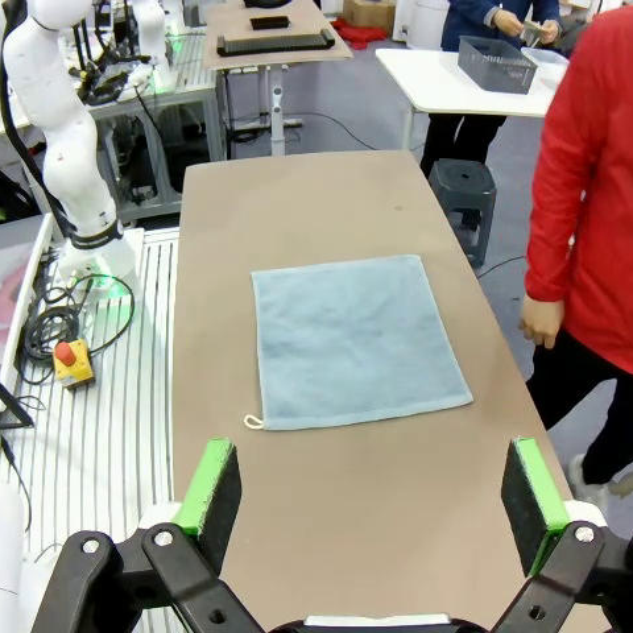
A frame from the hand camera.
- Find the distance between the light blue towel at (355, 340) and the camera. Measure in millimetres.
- The camera is 834 mm from the light blue towel at (355, 340).
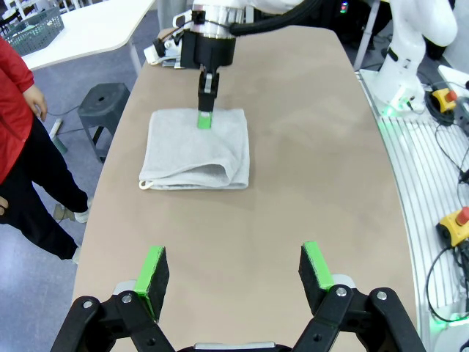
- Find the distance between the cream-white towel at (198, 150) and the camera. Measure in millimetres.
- The camera is 486 mm from the cream-white towel at (198, 150).
